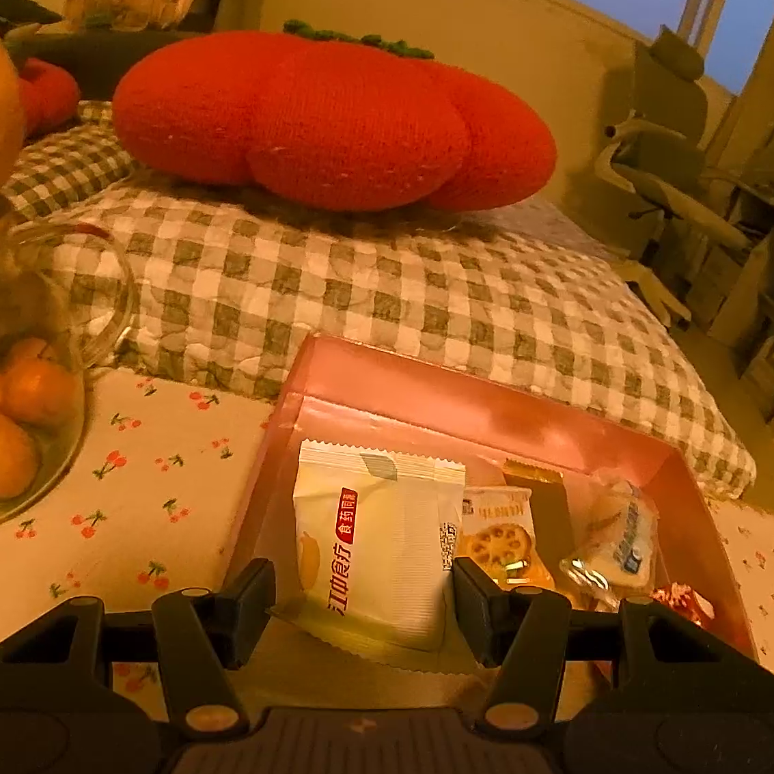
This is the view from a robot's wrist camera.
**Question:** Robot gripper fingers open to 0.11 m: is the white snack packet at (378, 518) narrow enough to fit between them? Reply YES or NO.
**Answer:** YES.

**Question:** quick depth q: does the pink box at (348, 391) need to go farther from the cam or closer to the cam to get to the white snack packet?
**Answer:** closer

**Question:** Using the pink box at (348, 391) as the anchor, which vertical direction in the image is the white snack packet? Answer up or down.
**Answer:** down

